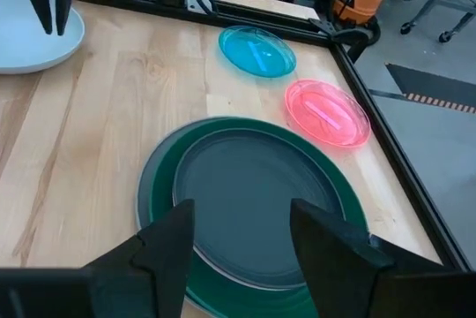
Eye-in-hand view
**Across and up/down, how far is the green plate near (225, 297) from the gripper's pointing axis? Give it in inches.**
0.1 to the left / 5.5 down

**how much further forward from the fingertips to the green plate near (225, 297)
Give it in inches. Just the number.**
3.6

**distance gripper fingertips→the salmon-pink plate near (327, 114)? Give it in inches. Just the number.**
17.5

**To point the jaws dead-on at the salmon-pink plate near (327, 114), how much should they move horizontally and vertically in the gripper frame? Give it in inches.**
7.3 to the right / 1.7 down

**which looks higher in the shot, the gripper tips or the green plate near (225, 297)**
the gripper tips

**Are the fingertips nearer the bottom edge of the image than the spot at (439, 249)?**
no

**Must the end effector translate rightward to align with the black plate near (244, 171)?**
yes

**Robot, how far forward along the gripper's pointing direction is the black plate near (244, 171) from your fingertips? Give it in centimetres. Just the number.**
22.7

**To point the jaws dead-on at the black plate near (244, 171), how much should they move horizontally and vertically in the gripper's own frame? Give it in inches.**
1.0 to the right / 3.1 down

